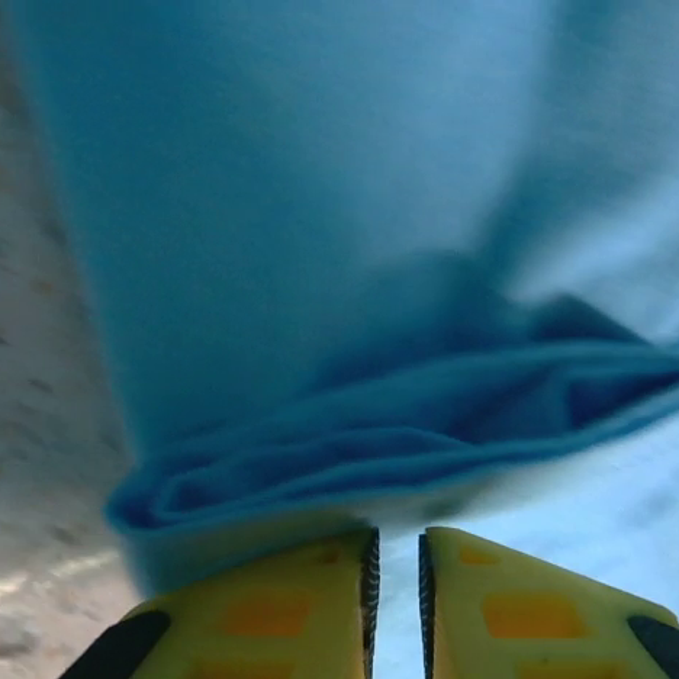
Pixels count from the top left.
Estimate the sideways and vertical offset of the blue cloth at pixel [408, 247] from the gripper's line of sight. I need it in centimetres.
0.1 cm right; 4.9 cm up.
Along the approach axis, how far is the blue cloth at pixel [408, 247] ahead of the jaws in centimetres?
Roughly 1.0 cm.
